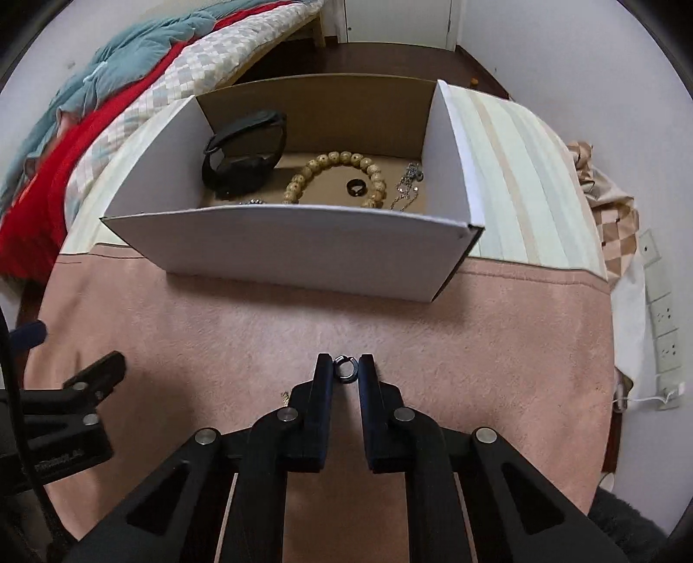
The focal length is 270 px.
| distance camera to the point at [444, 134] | 110 mm |
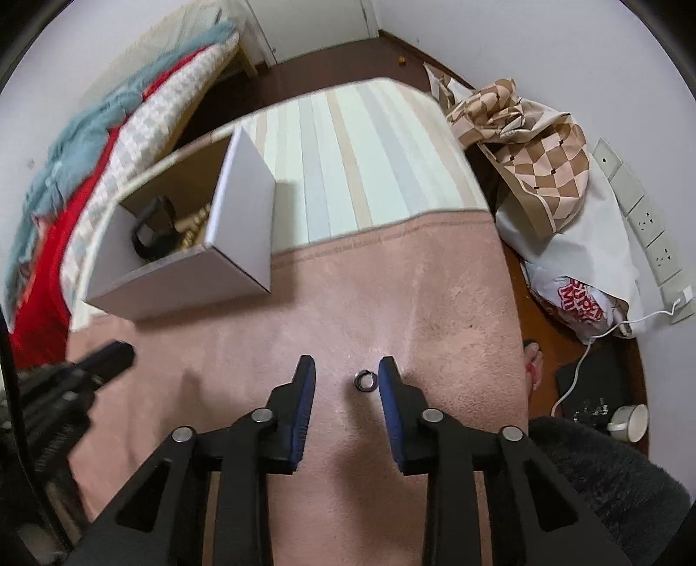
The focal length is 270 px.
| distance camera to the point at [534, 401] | 460 mm |
